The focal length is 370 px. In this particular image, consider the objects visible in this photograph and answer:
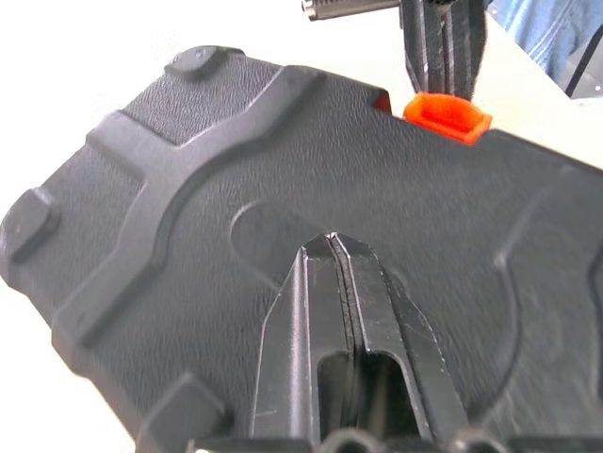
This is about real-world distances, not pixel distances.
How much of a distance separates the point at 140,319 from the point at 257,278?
43 millimetres

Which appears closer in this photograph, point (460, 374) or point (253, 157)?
point (460, 374)

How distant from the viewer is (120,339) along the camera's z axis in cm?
12.1

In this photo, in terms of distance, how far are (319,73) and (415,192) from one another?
0.232 feet

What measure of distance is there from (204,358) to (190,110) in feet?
0.36

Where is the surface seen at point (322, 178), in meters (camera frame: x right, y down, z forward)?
(0.007, -0.016, 0.129)

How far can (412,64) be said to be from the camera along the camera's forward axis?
139 millimetres

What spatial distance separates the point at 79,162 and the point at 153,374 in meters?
0.11

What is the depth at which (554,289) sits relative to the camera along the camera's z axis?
0.10 meters

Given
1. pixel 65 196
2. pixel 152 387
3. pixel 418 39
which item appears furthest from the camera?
pixel 65 196

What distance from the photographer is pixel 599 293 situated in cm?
9.8

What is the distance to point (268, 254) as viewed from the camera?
0.12 metres

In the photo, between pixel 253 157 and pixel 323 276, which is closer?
pixel 323 276

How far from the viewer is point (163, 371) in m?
0.11

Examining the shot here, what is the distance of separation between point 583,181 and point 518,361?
0.188 ft

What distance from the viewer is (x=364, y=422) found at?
6.2cm

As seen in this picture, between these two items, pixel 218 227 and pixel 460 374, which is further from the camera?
pixel 218 227

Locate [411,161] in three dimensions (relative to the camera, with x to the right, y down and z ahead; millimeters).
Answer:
(37, -21, 124)

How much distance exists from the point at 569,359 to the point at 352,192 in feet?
0.24

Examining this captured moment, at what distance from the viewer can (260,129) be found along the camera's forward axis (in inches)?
5.77

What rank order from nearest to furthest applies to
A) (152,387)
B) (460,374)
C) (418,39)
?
(460,374) → (152,387) → (418,39)

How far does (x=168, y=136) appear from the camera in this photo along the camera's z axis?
164 millimetres

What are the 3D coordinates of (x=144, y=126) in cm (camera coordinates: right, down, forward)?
(-7.2, -4.6, 17.0)
